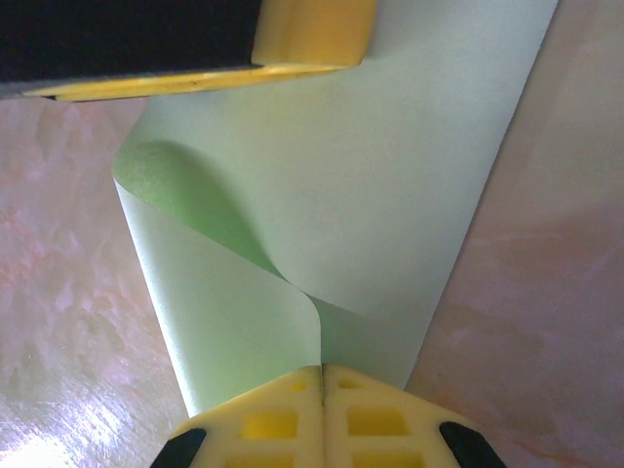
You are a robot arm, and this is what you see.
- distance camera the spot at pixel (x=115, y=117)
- I'd say 12.7 cm.
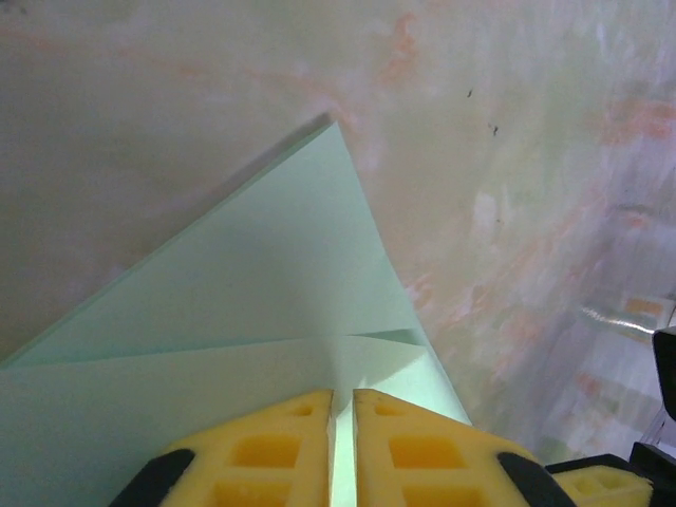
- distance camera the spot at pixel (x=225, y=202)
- I'd say 6.7 cm.
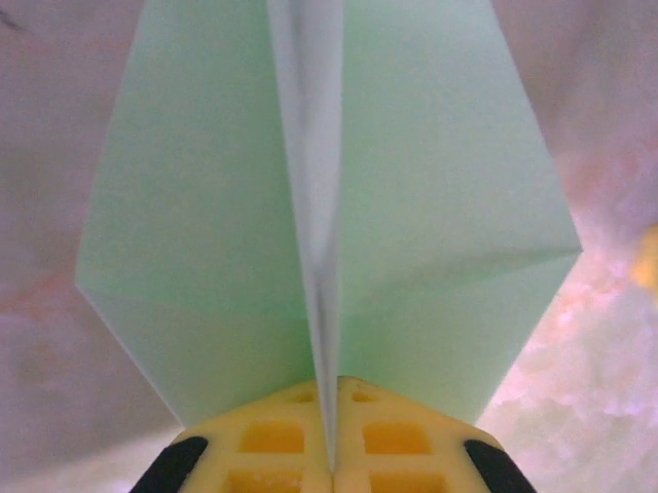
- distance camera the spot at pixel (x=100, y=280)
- I'd say 8.2 cm.
